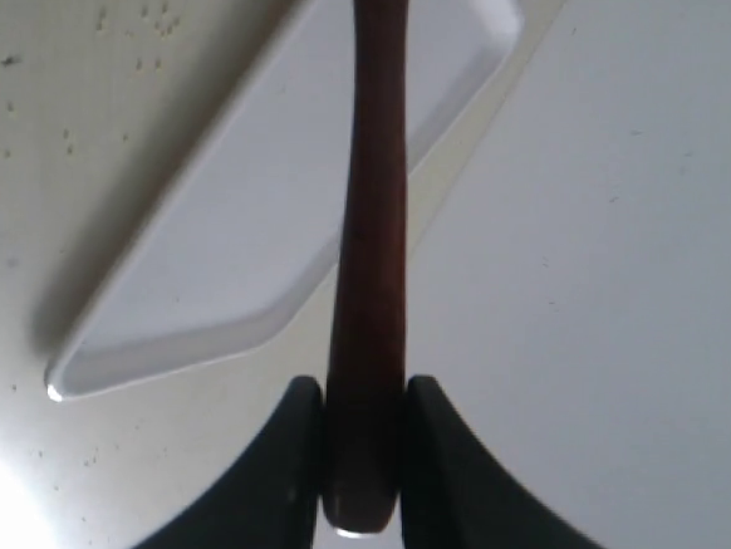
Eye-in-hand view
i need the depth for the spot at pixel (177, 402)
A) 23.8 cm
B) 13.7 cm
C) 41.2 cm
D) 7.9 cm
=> C)
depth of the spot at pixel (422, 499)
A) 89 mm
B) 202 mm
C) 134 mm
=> A)
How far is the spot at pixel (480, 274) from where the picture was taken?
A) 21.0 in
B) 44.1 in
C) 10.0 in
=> A)
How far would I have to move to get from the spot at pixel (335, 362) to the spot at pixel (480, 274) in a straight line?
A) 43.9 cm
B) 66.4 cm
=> A)
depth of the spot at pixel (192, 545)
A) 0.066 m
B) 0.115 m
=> A)
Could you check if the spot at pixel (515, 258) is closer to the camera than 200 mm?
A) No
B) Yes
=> A)
